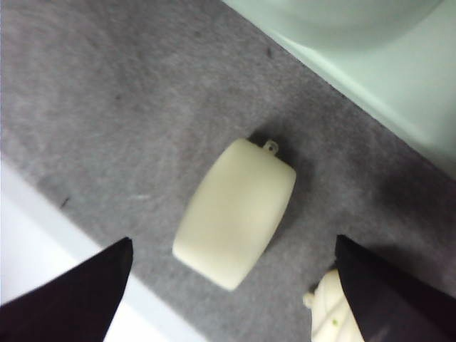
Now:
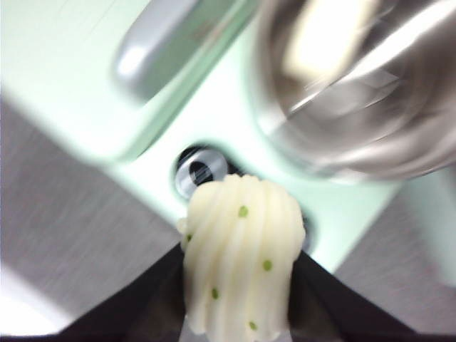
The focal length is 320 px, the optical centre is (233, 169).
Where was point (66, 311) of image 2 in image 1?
[204, 328]
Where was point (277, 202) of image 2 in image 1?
moved
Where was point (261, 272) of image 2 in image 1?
moved
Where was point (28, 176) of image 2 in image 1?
[136, 89]
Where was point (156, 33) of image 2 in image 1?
out of view
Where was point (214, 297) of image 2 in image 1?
moved
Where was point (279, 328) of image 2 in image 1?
moved
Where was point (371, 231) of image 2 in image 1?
out of view
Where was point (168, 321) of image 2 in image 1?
on the gripper
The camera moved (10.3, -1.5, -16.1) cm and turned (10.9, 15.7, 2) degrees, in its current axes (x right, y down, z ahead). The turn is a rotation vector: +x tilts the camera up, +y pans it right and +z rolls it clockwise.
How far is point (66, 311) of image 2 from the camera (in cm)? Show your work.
Match in image 1: (204, 328)
Lens distortion: small
Corrected for the turn = (204, 328) rotated by (-10.9, -15.7, -2) degrees = (108, 431)
Disparity in y = 431 - 311 = 120 px
Pixels from centre = 431 - 169 = 262 px
Depth = (focal length * move down - pixels from centre * move ahead) / disparity = (320 * (-1.5) - 262 * (-16.1)) / 120 = (-480 - (-4218.2)) / 120 = 3738.2 / 120 = 31.2 cm
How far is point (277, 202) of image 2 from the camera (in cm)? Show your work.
Match in image 1: it moved, so can't triangulate
Depth ~ 10.5 cm
